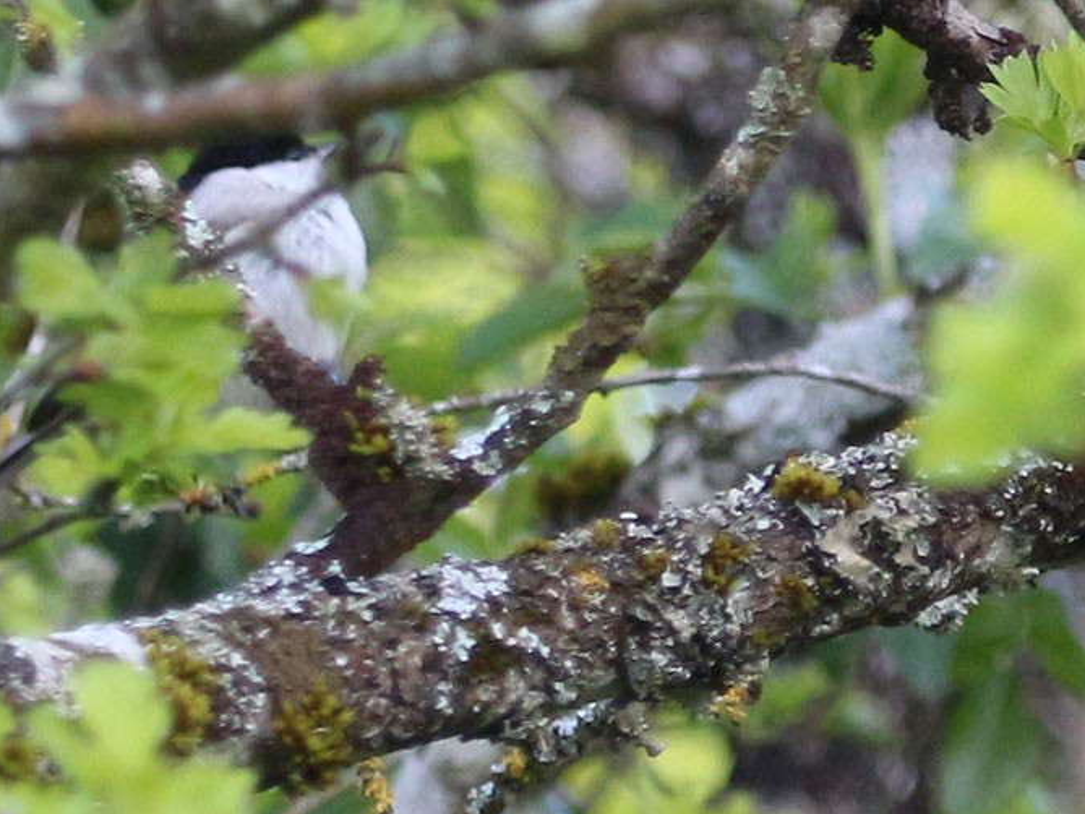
* **the yellow lichen at (182, 689) depth (from camera):** 67.6 cm
* **excess range of the brown branch at (563, 615) relative to the small green leaf cluster at (145, 370):** 17.6 cm
* **pixel (396, 675) camera depth:** 71.8 cm
* **pixel (787, 623) distance from lens:** 76.8 cm
* **nearest to cam (pixel (956, 94)|pixel (185, 17)):** pixel (185, 17)
